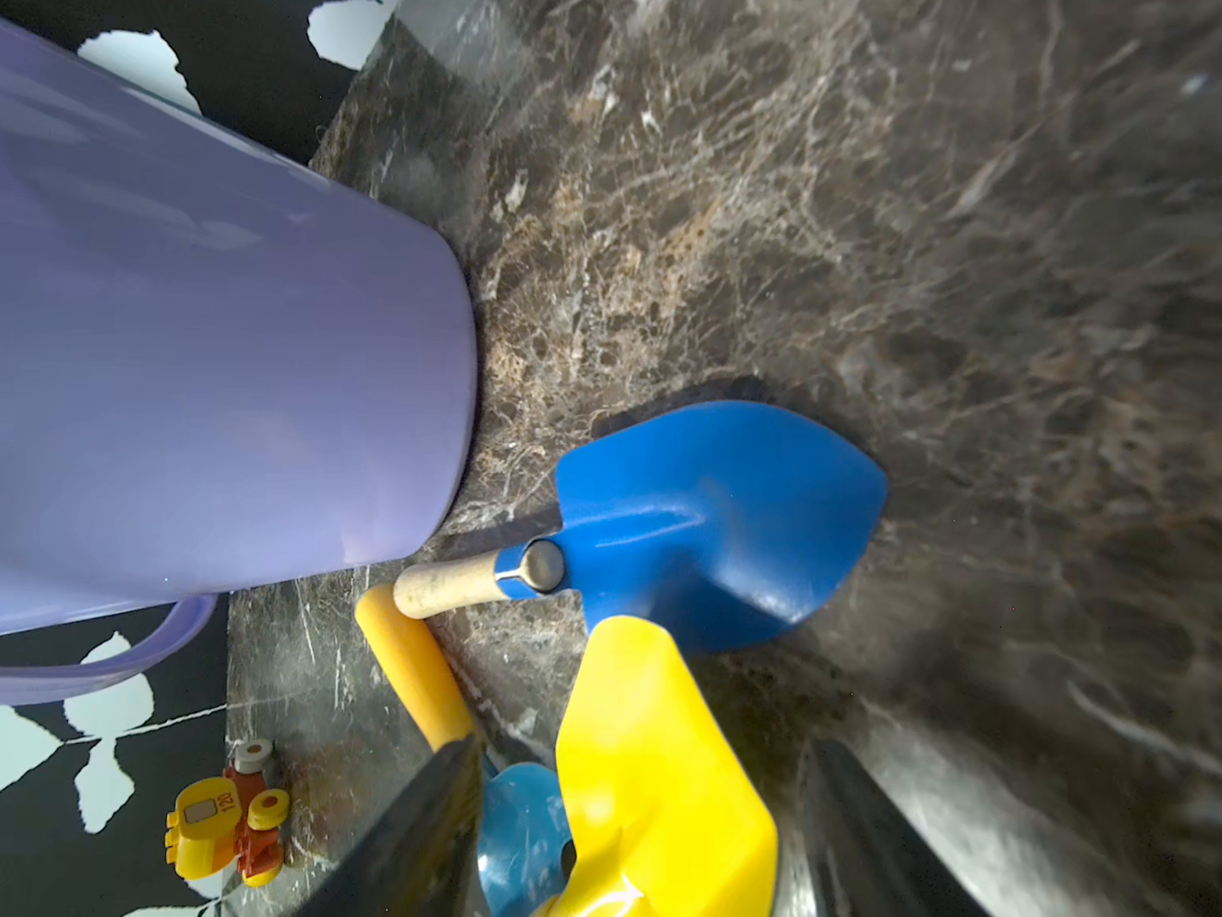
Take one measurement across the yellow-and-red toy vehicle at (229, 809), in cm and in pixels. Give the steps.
Actual size ≈ 8.7 cm
Opposite edges: (175, 804), (287, 816)
Size in the image = sqrt((287 - 175)^2 + (816 - 804)^2) = 113 px
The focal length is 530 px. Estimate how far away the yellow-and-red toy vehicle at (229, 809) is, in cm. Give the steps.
Depth = focal length * actual size / size in the image = 530 * 8.7 / 113 = 40.8 cm
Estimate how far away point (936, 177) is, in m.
0.106
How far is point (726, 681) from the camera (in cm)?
13.7
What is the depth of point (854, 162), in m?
0.118
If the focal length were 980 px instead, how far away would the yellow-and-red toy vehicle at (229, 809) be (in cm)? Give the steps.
Depth = focal length * actual size / size in the image = 980 * 8.7 / 113 = 75.5 cm
